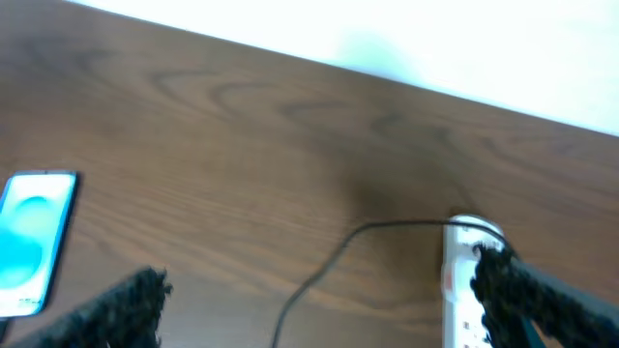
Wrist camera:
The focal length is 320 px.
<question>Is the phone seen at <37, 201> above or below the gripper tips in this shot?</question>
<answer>The phone seen at <37, 201> appears above the gripper tips in the shot.</answer>
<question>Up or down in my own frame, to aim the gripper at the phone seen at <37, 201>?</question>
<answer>The gripper should go down.</answer>
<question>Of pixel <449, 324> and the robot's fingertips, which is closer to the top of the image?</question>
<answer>The robot's fingertips are nearer the top of the image than pixel <449, 324>.</answer>
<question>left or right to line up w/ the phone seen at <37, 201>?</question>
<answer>Hmm, left.</answer>
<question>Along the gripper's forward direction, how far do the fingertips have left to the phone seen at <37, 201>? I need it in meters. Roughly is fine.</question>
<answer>About 0.24 m, forward only.</answer>
